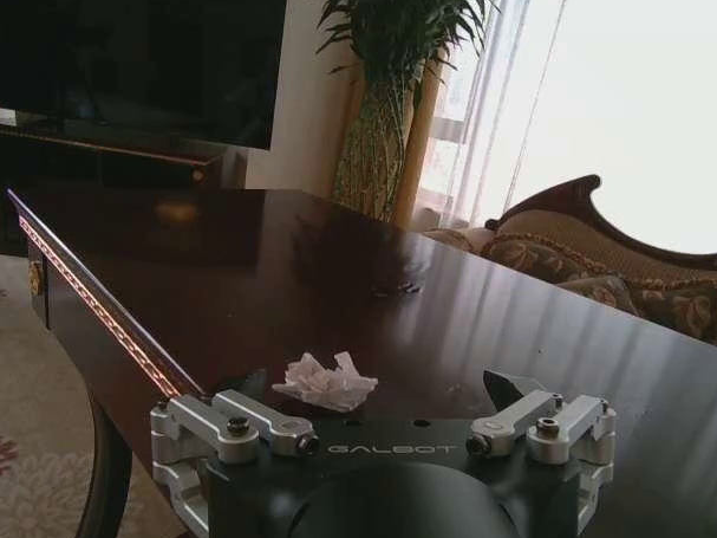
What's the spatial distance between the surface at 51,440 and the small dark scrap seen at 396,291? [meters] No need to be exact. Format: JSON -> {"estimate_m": 1.2}
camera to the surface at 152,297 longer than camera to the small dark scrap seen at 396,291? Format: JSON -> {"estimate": false}
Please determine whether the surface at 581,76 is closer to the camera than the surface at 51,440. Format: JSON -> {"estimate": false}
